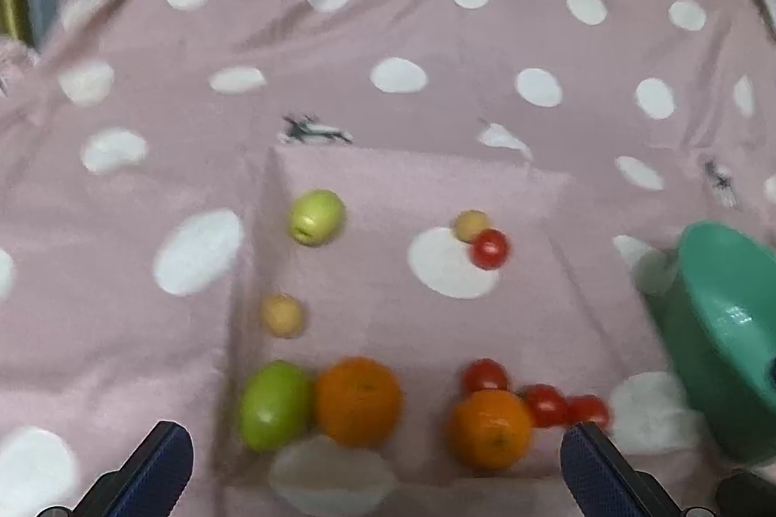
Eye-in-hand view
Would 'it's to the left of the small green apple at [320, 212]' be a correct hint for locating the red tomato at [483, 374] in this photo?
(A) no
(B) yes
=> A
Of the orange at [356, 393] and the red tomato at [483, 374], how many sit further left in the photo than the red tomato at [483, 374]: none or one?
(A) one
(B) none
=> A
Which of the small green apple at [320, 212] or the orange at [356, 393] would a ball rolled straight from the camera at constant speed hit first, if aimed at each in turn?
(A) the orange
(B) the small green apple
=> A
If the orange at [356, 393] and the small green apple at [320, 212] swapped places, would the orange at [356, 393] look bigger to the camera afterward?
(A) yes
(B) no
=> B
If only the left half of the picture were blacked out, would the green bowl at [731, 309] be mostly blacked out too?
(A) no
(B) yes
=> A
If pixels are streamed from the bottom row upward, does the small green apple at [320, 212] arrive after the red tomato at [483, 374]?
(A) yes
(B) no
=> A
